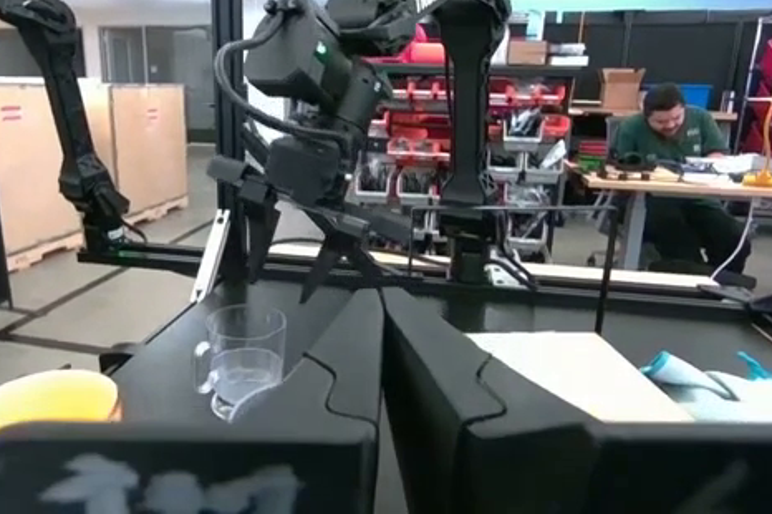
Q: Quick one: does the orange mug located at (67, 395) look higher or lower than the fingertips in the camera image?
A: In the camera image, the orange mug located at (67, 395) appears lower than the fingertips.
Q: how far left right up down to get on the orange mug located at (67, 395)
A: The alignment correction needed for the orange mug located at (67, 395) in the end effector's frame is 6.9 in to the left and 6.7 in down.
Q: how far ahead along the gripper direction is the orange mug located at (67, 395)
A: The remaining forward travel before the fingers are even with the orange mug located at (67, 395) is 7.3 in.
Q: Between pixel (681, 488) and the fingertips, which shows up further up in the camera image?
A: The fingertips are further up in the camera image.
